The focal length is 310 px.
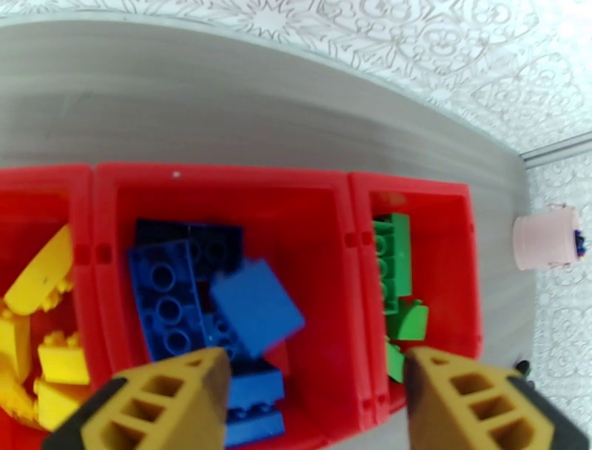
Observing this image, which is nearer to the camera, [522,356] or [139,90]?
[139,90]

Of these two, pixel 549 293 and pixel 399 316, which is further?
pixel 549 293

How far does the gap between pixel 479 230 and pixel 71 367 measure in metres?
0.434

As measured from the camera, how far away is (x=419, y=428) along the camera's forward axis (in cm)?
7.0

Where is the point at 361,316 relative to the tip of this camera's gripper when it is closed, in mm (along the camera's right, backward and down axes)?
(23, -55, 1)

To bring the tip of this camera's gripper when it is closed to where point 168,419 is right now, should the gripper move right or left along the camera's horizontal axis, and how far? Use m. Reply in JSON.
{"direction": "left", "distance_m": 0.033}

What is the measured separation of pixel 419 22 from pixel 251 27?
156mm

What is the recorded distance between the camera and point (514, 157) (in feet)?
1.578

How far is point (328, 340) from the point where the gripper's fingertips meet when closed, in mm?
71

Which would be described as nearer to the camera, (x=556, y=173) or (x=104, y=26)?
(x=104, y=26)

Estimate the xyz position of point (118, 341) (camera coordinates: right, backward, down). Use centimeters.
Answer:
(-7.0, -8.8, 4.6)

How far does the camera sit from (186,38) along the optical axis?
20.0cm

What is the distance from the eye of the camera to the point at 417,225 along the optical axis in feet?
0.821

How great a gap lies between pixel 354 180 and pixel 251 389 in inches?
5.07

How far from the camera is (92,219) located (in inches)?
3.60

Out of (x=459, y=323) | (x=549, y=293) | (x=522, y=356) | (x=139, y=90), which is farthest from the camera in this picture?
(x=549, y=293)

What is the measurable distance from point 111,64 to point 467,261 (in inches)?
11.97

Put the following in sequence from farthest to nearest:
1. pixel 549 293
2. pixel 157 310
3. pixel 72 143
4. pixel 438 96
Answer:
pixel 549 293, pixel 438 96, pixel 72 143, pixel 157 310

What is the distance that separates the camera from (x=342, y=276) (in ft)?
0.484

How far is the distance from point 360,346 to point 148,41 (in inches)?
9.93

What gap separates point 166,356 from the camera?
0.126 metres

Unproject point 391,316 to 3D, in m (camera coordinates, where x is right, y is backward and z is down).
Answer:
(0.064, -0.229, 0.078)

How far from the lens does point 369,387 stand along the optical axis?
0.140m

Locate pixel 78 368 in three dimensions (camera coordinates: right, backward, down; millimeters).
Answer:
(-119, -106, 78)

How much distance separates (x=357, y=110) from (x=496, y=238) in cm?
28.0

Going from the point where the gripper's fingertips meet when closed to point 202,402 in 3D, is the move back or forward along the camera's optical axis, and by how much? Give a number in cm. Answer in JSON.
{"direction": "back", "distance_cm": 2.5}

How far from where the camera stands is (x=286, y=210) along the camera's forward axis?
0.184 meters
